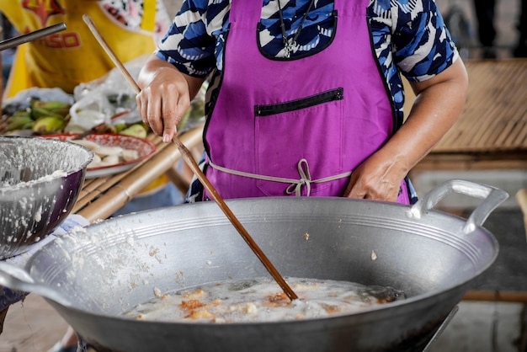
What depth would a depth sensor at the camera report for the wok handle at (465, 189)? (Unit: m)
=> 1.77 meters
Longest visible extent of the wok handle at (465, 189)? (Unit: m)
=> 0.16 meters
Along its longest axis, how long is the wooden chopstick at (199, 171)? (Unit: m)
=> 0.60 meters
What distance is there between the wok handle at (465, 189) and the wooden chopstick at (199, 171)? (Unit: m)
=> 0.48 meters
